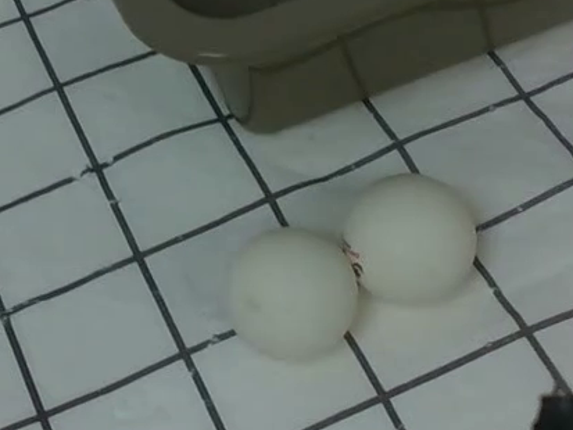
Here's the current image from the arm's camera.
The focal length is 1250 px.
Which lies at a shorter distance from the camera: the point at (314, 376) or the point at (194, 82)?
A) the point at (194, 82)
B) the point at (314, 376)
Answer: B
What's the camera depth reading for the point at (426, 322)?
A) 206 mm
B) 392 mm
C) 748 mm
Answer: B
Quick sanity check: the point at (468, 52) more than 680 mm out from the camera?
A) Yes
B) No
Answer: B
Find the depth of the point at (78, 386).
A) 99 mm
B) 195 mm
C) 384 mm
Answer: C
